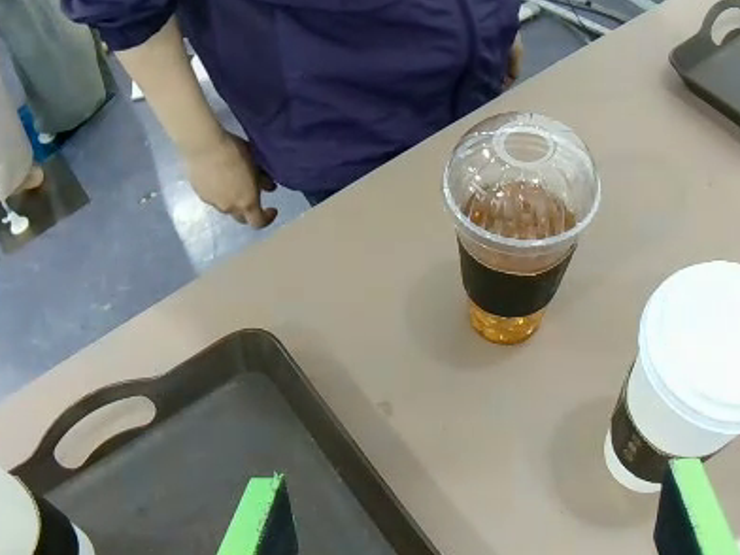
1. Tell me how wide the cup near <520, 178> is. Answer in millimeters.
Just about 83 millimeters.
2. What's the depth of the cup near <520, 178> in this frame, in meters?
It's 0.369 meters away.
